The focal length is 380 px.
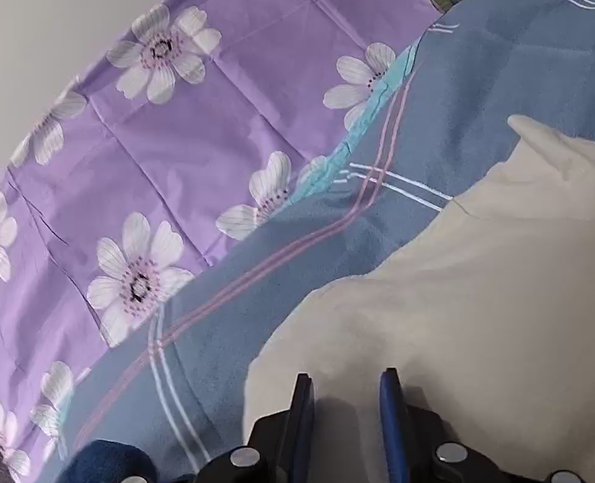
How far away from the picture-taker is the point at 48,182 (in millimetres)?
681

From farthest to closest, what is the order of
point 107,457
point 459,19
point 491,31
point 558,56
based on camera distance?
point 459,19
point 491,31
point 558,56
point 107,457

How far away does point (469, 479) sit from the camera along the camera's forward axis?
0.058m

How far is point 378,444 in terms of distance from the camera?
3.48 inches

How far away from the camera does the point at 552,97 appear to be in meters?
0.252

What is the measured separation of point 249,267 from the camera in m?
0.392

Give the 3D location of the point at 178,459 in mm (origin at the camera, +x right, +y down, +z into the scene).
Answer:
(-98, 163, 247)

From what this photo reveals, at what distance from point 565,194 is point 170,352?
1.128 feet

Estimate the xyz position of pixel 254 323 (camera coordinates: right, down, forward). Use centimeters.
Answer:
(-3.8, 7.0, 32.2)

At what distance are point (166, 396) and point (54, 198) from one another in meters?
0.592

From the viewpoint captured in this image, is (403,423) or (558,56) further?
(558,56)

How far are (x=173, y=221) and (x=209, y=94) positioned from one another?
0.844 feet

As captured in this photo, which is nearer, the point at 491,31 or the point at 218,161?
the point at 491,31

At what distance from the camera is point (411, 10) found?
0.710 metres

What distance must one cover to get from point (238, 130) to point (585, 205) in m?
0.647

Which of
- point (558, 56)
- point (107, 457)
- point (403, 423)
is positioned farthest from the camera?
point (558, 56)

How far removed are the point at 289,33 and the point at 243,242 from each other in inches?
19.98

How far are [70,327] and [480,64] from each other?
79.5 cm

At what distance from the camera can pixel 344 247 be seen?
364mm

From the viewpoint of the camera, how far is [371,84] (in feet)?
2.228

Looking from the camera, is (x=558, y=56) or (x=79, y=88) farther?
(x=79, y=88)

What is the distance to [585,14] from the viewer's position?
25.7 centimetres

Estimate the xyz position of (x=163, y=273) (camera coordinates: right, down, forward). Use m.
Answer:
(-0.241, 0.052, 0.645)
